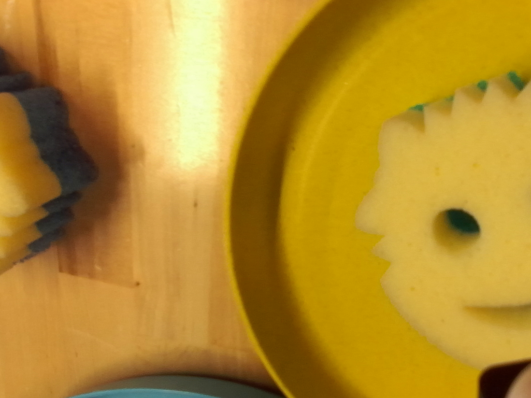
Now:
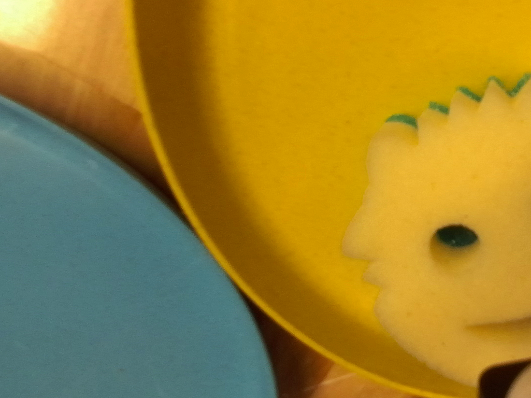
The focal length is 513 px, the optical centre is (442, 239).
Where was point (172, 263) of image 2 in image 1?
out of view
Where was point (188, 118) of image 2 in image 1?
[300, 365]
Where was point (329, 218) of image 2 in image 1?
[418, 392]
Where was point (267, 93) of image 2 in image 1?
[345, 328]
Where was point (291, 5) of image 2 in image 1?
[339, 272]
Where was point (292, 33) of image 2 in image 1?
[346, 287]
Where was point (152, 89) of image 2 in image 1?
[272, 365]
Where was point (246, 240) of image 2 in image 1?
out of view
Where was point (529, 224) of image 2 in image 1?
moved
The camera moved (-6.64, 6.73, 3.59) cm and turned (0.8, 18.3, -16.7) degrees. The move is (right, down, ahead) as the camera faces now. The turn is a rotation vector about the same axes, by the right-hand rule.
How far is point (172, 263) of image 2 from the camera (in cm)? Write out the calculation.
Same point in image 1: out of view, so can't triangulate
Depth ≈ 19.0 cm
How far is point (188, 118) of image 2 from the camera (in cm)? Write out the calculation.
Same point in image 1: (300, 365)
Lens distortion: small
Corrected for the turn = (300, 365) rotated by (-0.8, -18.3, 16.7) degrees = (61, 314)
Parallax in y = 314 - 118 = 196 px
Pixels from centre = 314 - 239 = 75 px
Depth = (focal length · move down - pixels from centre · move ahead) / parallax = (513 · 6.73 - 75 · 3.59) / 196 = (3452.49 - 269.25) / 196 = 3183.24 / 196 = 16.2 cm
